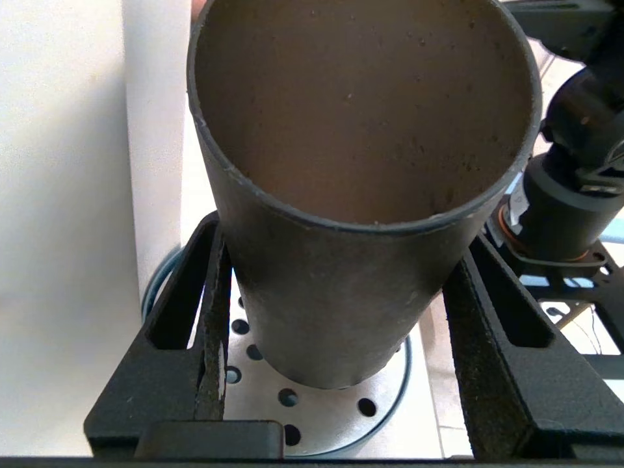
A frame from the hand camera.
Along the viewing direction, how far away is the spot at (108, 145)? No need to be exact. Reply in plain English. From the viewpoint of this photo, the spot at (108, 145) is 88 mm away.
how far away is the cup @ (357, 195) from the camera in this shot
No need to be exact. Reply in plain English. Along the camera's viewing axis, the cup @ (357, 195) is 146 mm out.
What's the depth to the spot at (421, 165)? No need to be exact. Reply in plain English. The estimated depth of the spot at (421, 165) from the camera is 120 mm.
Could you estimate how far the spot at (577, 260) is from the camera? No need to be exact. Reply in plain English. The depth of the spot at (577, 260) is 399 mm.
